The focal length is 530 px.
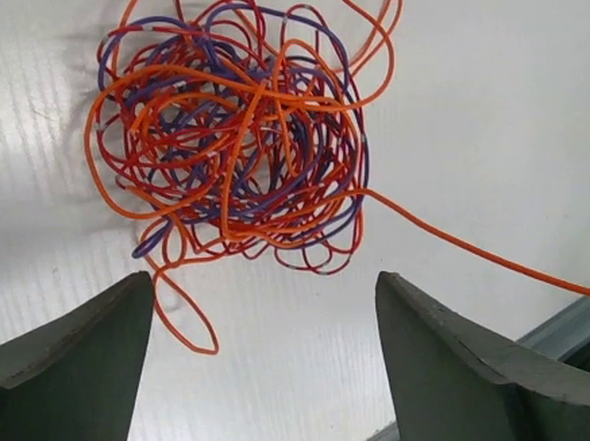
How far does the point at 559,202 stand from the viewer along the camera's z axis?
40.2 centimetres

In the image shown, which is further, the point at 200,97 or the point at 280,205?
the point at 280,205

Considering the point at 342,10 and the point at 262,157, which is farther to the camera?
the point at 342,10

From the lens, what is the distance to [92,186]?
0.622 ft

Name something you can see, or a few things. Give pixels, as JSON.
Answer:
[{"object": "cables", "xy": [231, 128]}]

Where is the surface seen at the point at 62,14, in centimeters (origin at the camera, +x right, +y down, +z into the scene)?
(-8.2, -7.2, 17.5)

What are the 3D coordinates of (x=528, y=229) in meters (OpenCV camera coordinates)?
(0.166, 0.007, 0.381)

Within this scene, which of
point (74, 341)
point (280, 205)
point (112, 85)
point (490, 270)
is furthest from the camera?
point (490, 270)

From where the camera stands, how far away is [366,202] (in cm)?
27.7

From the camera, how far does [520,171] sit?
0.362 metres

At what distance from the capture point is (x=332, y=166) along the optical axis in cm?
22.2

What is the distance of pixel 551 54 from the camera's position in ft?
1.187

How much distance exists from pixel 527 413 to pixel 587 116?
0.407 meters

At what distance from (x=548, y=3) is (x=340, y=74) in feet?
0.626

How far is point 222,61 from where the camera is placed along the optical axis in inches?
7.48

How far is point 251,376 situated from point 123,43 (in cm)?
16.0

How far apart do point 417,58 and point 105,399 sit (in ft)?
0.796

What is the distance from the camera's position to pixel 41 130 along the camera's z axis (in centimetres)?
17.6
